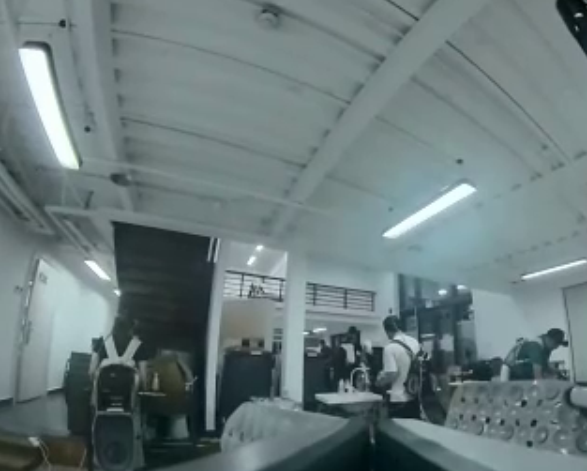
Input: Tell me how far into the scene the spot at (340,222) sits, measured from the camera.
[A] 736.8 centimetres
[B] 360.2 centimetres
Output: [B] 360.2 centimetres
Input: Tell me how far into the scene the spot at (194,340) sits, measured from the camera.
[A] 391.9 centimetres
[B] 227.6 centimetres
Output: [A] 391.9 centimetres
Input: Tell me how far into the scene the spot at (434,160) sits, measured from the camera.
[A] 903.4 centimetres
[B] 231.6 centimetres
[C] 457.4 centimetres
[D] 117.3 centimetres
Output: [B] 231.6 centimetres
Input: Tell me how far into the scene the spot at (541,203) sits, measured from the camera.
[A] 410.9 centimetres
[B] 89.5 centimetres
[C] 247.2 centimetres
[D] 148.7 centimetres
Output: [C] 247.2 centimetres
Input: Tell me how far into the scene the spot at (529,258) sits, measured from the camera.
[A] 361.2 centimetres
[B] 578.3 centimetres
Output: [A] 361.2 centimetres
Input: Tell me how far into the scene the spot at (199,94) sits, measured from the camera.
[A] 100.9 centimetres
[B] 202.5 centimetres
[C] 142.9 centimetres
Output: [B] 202.5 centimetres
